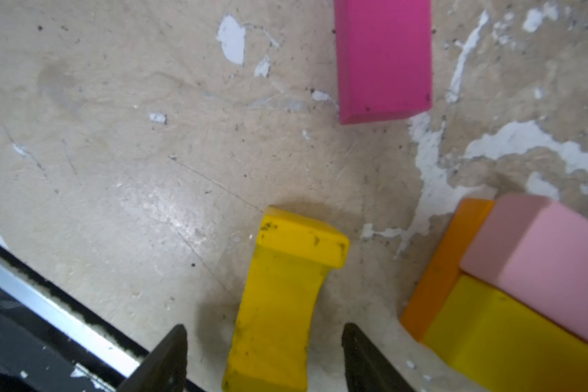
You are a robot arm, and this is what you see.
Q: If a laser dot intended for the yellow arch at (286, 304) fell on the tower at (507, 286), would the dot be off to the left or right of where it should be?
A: Right
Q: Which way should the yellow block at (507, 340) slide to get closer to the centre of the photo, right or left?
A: Left
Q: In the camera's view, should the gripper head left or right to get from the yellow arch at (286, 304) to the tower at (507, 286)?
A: Right
